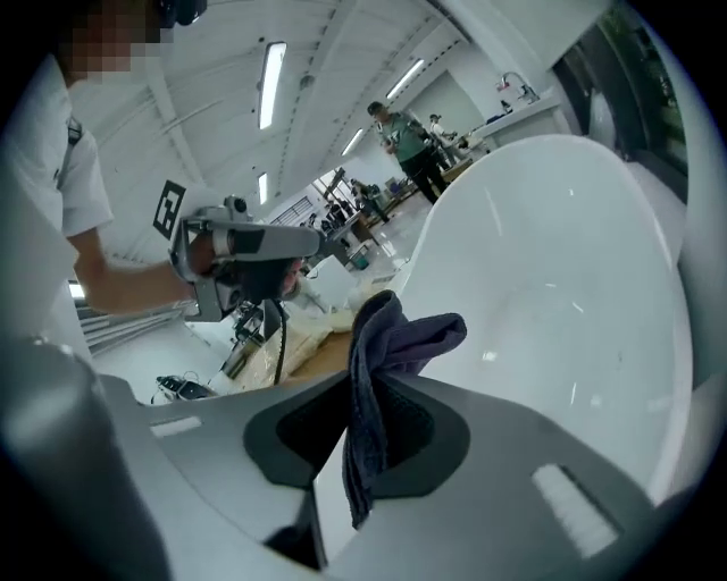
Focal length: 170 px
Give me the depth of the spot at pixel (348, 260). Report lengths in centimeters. ~339.8 centimeters.
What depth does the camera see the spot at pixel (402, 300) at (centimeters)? ~51.2 centimeters.
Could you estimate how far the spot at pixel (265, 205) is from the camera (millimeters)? ~4112 millimeters.
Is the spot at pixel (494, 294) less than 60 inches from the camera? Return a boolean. True
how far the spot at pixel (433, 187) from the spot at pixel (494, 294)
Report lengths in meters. ~2.016 meters.
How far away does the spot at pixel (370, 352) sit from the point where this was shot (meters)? ~0.102 meters.
